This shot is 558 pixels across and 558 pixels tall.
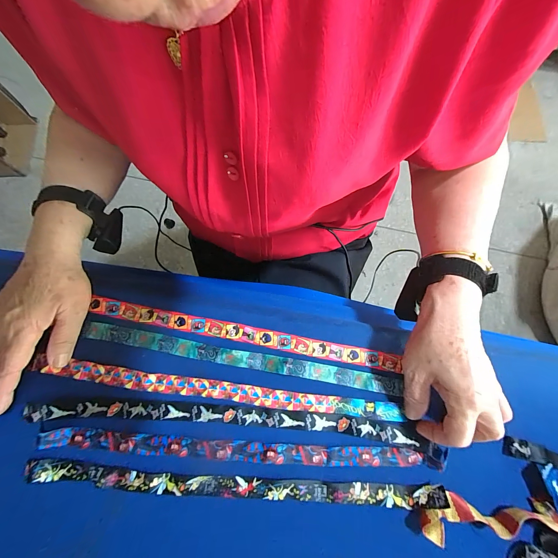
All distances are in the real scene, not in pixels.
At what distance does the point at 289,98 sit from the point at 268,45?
0.030m

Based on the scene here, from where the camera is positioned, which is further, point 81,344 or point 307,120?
point 81,344

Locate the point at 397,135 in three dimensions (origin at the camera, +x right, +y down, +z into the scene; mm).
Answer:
(96, -116, 206)

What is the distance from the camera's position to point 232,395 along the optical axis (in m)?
0.295

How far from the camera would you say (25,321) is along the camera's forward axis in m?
0.266

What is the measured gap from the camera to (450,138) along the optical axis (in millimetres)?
224

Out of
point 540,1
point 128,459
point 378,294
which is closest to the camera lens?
point 540,1

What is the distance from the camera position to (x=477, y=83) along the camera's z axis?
18.2 centimetres

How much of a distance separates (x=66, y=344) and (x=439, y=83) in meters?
0.422

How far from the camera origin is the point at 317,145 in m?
0.189

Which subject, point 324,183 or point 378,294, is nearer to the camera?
point 324,183

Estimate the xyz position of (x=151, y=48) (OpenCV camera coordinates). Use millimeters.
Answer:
(-87, -158, 174)

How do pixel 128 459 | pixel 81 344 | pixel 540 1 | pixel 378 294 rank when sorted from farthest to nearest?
1. pixel 378 294
2. pixel 81 344
3. pixel 128 459
4. pixel 540 1

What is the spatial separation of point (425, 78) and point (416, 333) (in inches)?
8.47

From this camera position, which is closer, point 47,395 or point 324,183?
point 324,183

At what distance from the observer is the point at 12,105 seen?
1.146 metres

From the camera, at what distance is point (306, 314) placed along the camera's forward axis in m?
0.341

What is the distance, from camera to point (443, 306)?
0.797 feet

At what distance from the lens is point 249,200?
240 millimetres

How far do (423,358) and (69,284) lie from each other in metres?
0.390

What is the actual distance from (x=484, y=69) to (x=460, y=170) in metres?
0.130

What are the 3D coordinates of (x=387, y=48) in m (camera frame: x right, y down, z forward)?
(0.065, -0.137, 0.151)

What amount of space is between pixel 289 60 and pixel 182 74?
0.079m
